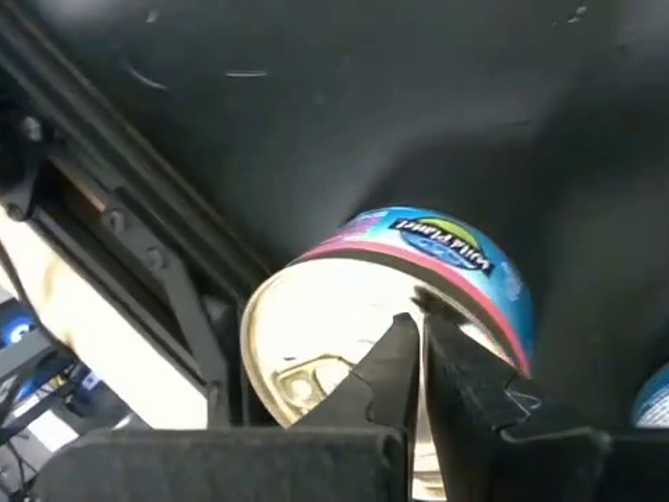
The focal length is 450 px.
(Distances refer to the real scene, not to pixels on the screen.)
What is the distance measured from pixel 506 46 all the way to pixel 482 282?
0.189ft

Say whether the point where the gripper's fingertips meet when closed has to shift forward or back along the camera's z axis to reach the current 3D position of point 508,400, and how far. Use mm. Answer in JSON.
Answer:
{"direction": "back", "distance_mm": 46}

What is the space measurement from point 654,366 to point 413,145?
9.7 centimetres

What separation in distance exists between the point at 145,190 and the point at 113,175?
0.041 feet

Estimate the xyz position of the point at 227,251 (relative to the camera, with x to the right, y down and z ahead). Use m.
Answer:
(-0.042, 0.000, 0.185)

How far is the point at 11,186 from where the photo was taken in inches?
7.72

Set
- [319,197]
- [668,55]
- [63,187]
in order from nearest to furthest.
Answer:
[668,55], [319,197], [63,187]

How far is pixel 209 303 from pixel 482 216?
114mm

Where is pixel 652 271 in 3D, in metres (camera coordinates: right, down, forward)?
(0.086, 0.005, 0.114)

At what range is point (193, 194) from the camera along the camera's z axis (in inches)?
7.21

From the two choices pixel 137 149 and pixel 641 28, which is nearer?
pixel 641 28

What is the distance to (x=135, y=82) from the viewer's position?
0.169 metres

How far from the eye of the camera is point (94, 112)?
18.0cm

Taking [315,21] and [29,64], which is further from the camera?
[29,64]

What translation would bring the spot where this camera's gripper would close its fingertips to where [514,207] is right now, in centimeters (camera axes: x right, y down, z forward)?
(3.0, -3.3, 1.6)

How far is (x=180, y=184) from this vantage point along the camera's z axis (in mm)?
183

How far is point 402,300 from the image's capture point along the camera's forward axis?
10.1 cm

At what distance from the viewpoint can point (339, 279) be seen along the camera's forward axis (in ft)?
0.349

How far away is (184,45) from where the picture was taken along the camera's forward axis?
151 millimetres

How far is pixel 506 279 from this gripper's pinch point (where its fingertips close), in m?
0.026

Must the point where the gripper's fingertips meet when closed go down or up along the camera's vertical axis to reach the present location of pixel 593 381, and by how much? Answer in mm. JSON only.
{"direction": "down", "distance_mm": 22}

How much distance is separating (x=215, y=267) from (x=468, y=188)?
0.104 m

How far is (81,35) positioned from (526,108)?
0.156 meters

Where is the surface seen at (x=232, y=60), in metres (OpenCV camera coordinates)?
(-0.032, -0.060, 0.145)

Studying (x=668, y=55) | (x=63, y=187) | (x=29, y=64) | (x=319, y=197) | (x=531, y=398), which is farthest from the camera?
(x=63, y=187)

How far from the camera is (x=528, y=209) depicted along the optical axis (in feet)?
0.402

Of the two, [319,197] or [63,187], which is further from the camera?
[63,187]
